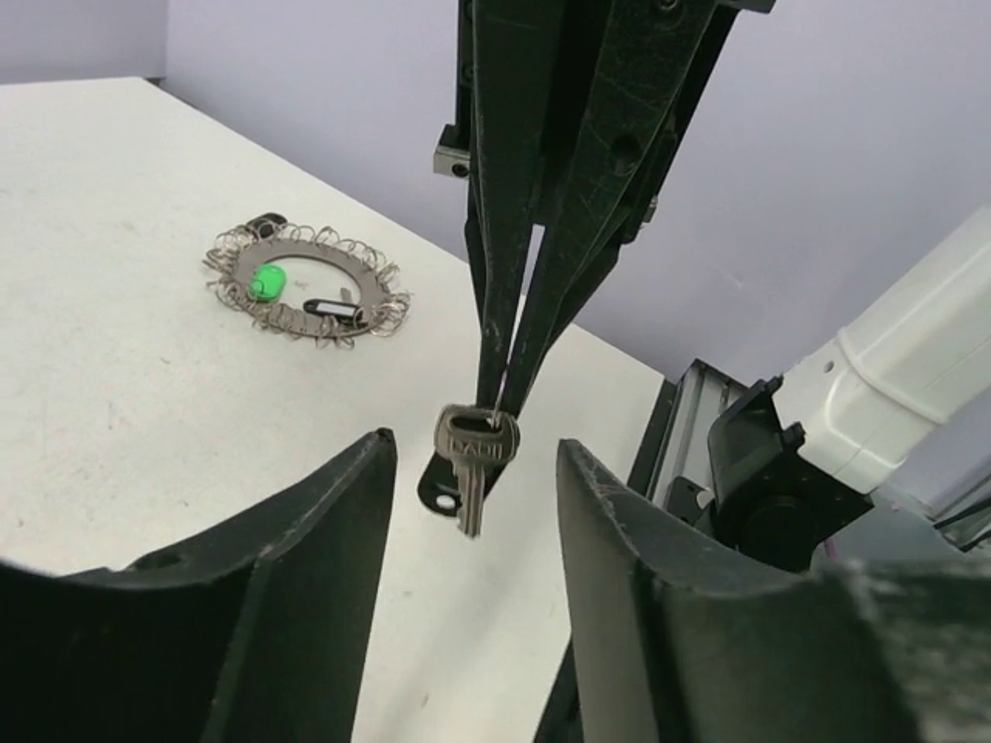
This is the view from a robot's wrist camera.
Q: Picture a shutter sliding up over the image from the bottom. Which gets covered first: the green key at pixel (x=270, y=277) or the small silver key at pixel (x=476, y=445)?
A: the small silver key
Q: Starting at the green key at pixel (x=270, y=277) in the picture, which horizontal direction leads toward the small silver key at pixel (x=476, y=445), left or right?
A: right
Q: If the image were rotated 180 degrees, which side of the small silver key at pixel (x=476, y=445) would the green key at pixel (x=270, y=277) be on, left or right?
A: right
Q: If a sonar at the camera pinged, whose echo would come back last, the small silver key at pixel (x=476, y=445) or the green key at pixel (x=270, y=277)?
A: the green key
